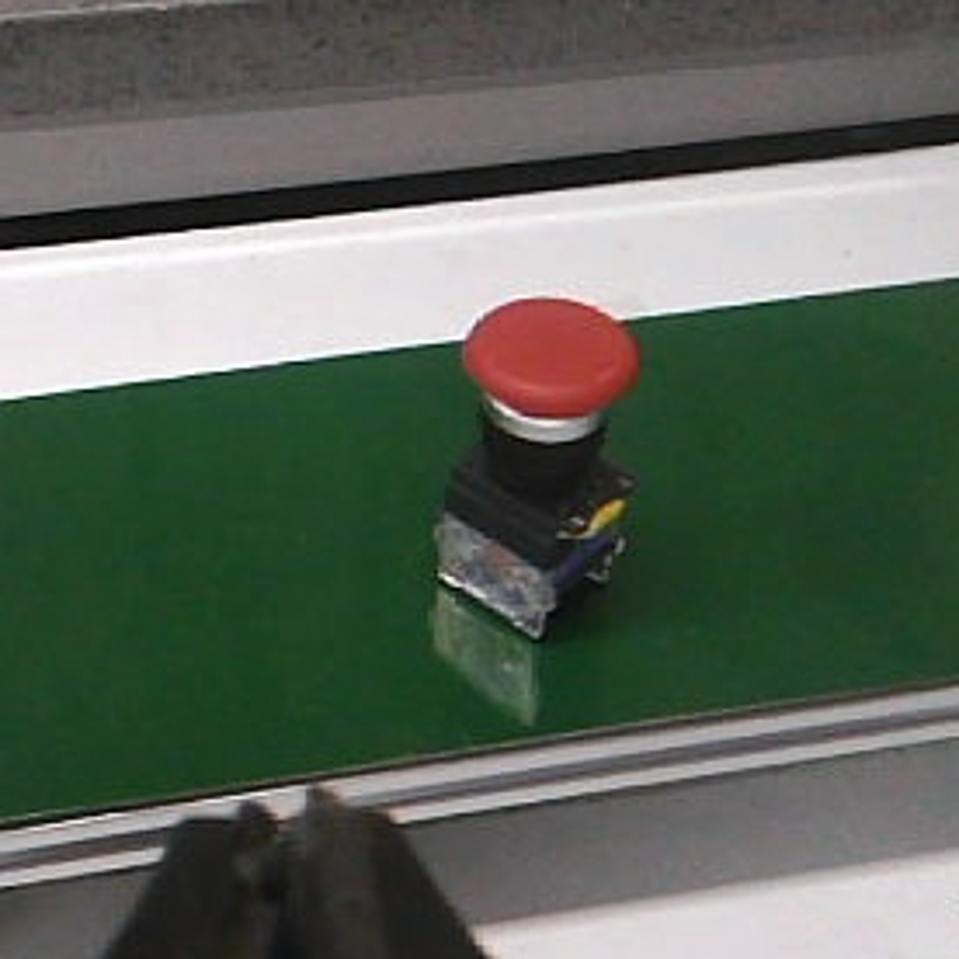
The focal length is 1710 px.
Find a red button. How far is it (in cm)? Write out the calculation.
Location: (561, 359)
Edges: (467, 357), (637, 357)
Size in the image = 637 − 467 = 170 px
Real size ≈ 3.8 cm
Depth = focal length × real size / size in the image = 1710 × 3.8 / 170 = 38.2 cm
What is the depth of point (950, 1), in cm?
66.2
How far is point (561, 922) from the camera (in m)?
0.446
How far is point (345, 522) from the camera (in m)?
0.449
